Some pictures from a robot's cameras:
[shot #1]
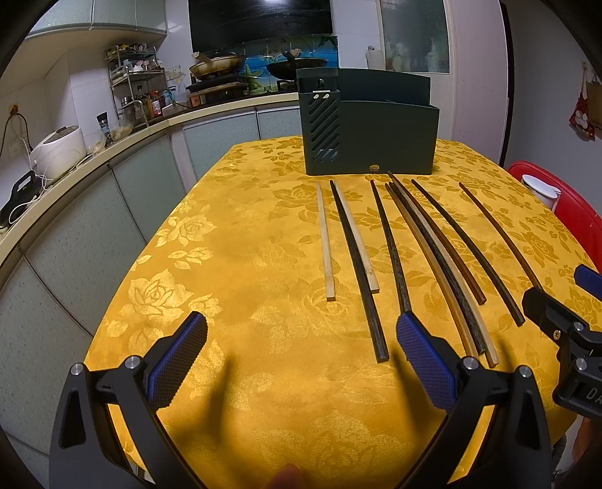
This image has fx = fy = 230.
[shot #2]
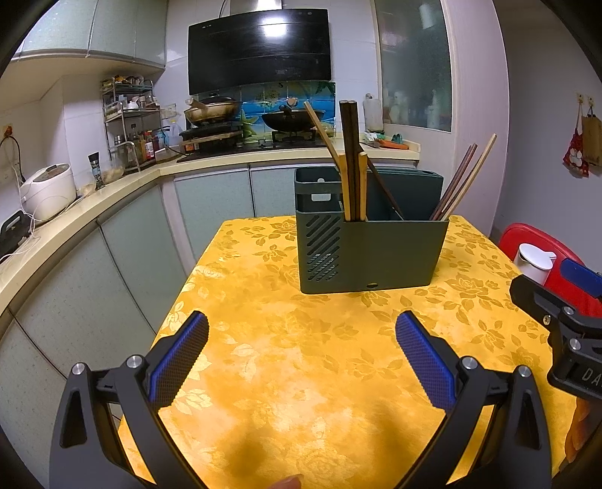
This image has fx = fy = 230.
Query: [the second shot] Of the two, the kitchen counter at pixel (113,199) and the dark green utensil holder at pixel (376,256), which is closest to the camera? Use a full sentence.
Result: Of the dark green utensil holder at pixel (376,256) and the kitchen counter at pixel (113,199), the one nearer the lens is the dark green utensil holder.
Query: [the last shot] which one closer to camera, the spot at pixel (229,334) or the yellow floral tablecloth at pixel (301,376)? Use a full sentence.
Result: Weighing the spot at pixel (229,334) against the yellow floral tablecloth at pixel (301,376) for camera distance, the nearer is the yellow floral tablecloth at pixel (301,376).
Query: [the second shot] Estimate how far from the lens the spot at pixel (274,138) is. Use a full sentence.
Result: The camera is separated from the spot at pixel (274,138) by 112.9 centimeters.
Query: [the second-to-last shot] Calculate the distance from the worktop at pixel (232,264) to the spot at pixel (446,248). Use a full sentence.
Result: Between the worktop at pixel (232,264) and the spot at pixel (446,248), the distance is 20.4 centimeters.
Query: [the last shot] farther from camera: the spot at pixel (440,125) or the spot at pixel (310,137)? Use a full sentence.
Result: Looking at the spot at pixel (440,125) and the spot at pixel (310,137), the one further back is the spot at pixel (310,137).
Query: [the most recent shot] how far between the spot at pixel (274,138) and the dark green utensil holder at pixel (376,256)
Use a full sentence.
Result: The Euclidean distance from the spot at pixel (274,138) to the dark green utensil holder at pixel (376,256) measures 105.5 centimeters.
